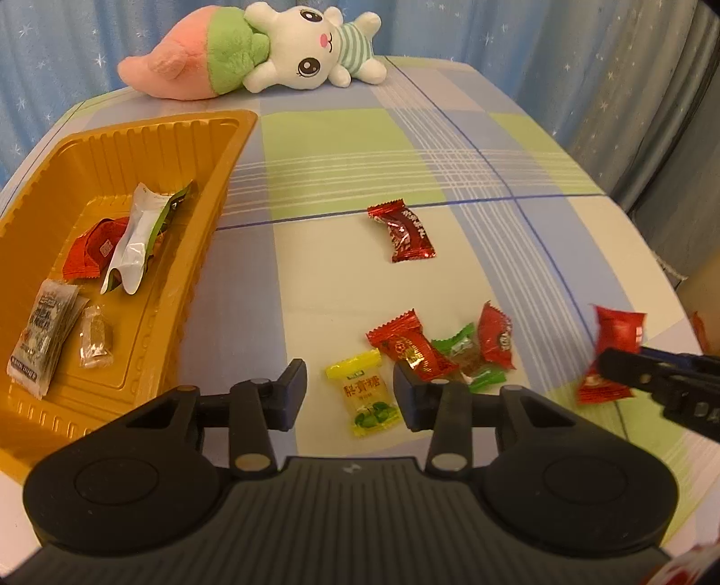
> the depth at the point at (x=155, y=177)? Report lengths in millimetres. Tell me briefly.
The distance between the lens and the point at (x=155, y=177) is 246 millimetres.
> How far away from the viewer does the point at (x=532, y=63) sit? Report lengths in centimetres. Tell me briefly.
From the lens, the point at (x=532, y=63) is about 61.3 centimetres away.
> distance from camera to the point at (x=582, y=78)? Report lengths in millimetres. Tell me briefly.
The point at (x=582, y=78) lies at roughly 544 millimetres from the camera.
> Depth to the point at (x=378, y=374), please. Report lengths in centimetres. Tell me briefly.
From the lens, the point at (x=378, y=374) is about 17.8 centimetres away.
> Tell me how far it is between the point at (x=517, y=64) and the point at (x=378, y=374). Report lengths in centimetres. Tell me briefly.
distance from the point at (x=517, y=64) to the point at (x=378, y=374) is roughly 84.4 centimetres
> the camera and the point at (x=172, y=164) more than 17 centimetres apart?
Yes
